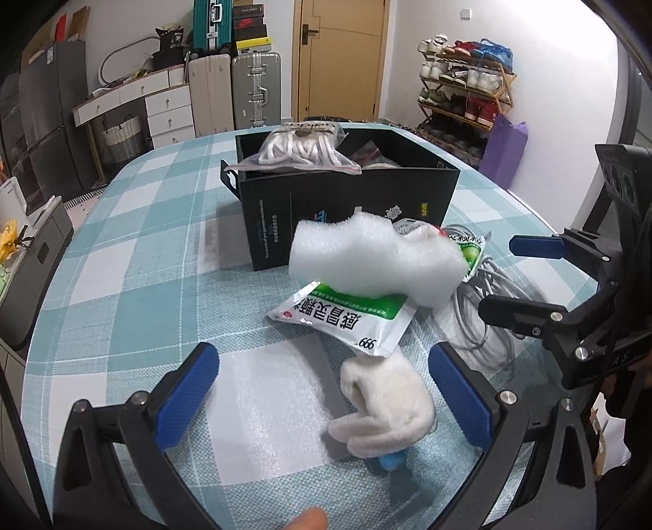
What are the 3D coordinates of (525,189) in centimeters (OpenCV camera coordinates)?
(124.4, -50.6, 111.8)

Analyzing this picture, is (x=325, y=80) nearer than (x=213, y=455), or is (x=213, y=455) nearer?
(x=213, y=455)

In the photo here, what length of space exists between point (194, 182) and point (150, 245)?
0.13 m

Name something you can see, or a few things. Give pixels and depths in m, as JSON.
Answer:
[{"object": "white plush toy", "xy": [385, 412], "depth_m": 0.084}, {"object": "checked tablecloth", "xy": [135, 261], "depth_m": 0.185}]

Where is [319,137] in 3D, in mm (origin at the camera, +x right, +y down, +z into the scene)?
(-4, -95, 159)

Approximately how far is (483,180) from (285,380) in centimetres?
46.3

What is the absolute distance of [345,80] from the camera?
75.25 inches

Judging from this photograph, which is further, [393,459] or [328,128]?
[328,128]

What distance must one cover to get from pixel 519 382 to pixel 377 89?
279.0cm

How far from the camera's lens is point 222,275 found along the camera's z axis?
0.18m

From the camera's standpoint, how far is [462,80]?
1.00m

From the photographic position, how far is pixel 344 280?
0.12 meters

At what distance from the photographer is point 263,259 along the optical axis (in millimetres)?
177

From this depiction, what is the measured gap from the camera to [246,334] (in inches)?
5.80

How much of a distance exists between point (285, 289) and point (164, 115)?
190.5cm

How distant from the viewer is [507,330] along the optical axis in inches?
6.11

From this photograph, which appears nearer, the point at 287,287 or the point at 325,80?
the point at 287,287

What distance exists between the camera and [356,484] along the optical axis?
0.09m
